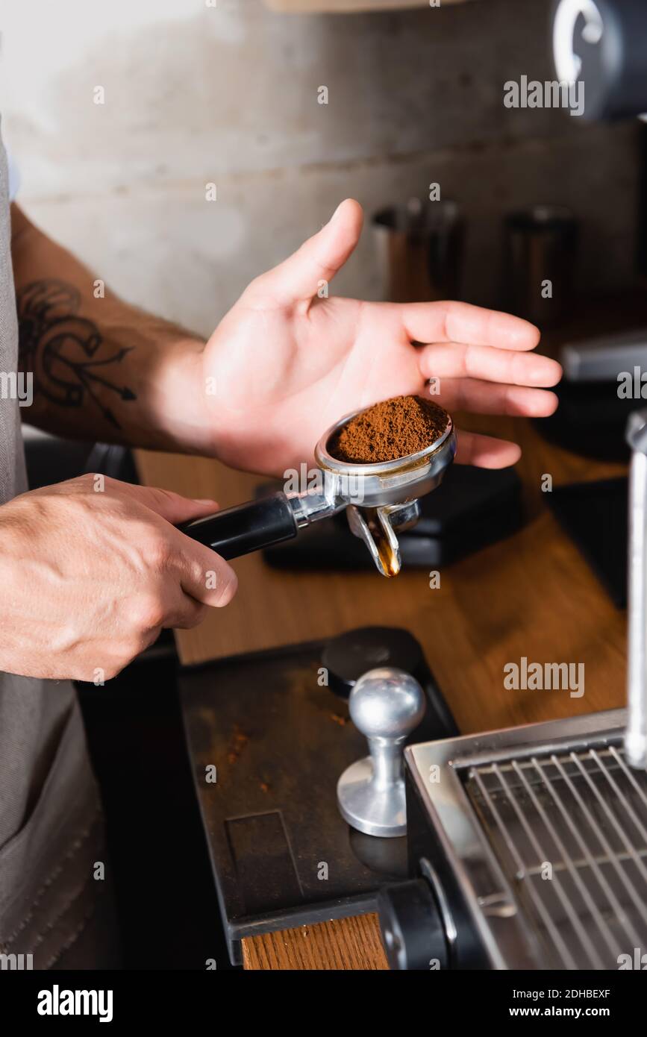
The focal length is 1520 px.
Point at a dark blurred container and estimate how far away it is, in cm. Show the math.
Location: (540, 261)
Endpoints: (536, 322), (543, 205)
Apparent size = √((543 - 536)² + (322 - 205)²) = 117 px
Real size ≈ 10.1 cm
Depth = focal length × real size / apparent size = 1520 × 10.1 / 117 = 131.2 cm
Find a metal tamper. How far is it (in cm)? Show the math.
Location: (385, 762)
Endpoints: (370, 835), (391, 667)
Apparent size = √((391 - 370)² + (835 - 667)²) = 169 px
Real size ≈ 8.5 cm
Depth = focal length × real size / apparent size = 1520 × 8.5 / 169 = 76.4 cm
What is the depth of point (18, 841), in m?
0.83
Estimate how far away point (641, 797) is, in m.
0.65
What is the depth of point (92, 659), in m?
0.74
